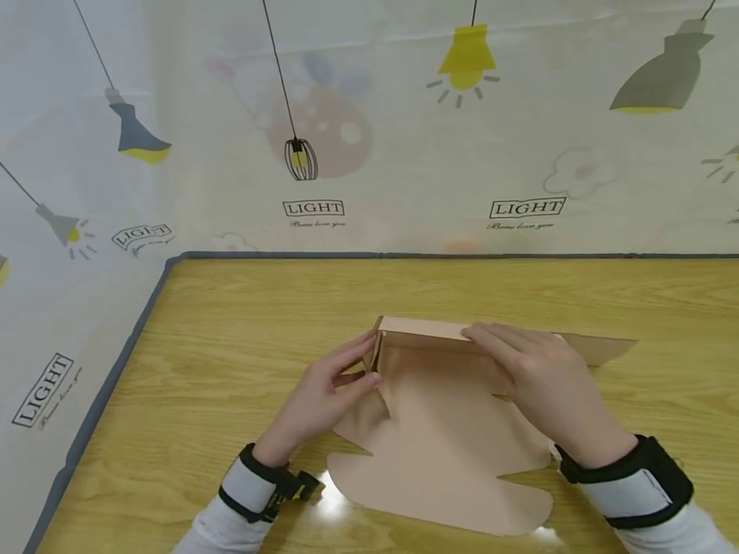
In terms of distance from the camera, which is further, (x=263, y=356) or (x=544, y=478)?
(x=263, y=356)

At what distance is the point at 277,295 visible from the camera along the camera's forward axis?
0.627 metres

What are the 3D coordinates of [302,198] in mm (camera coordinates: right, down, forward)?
(-98, -128, 556)

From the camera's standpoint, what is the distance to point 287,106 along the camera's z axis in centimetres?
44.0

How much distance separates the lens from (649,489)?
1.072 ft

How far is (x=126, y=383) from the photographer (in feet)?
1.774

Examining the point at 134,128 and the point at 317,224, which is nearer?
the point at 134,128

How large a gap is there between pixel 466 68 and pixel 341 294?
37.1cm

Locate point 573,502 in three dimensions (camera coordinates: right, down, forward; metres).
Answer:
(0.212, 0.263, 0.436)

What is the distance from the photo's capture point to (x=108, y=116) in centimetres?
41.2

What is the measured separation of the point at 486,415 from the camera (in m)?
0.495

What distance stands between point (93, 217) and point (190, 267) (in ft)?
0.651

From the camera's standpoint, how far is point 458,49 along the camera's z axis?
38.6 centimetres

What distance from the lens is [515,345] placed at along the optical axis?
1.228 ft

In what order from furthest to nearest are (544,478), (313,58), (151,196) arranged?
(151,196)
(544,478)
(313,58)

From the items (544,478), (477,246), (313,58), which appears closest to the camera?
(313,58)

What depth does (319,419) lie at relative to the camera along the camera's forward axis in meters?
0.386

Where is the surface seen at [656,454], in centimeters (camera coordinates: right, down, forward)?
(22.9, 16.0, 34.3)

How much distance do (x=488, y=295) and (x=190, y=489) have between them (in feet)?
1.626

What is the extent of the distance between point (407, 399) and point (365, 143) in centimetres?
36.1

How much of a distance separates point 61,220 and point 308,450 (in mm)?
452

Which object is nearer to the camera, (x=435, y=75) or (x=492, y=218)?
(x=435, y=75)

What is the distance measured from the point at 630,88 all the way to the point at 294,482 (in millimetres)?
553
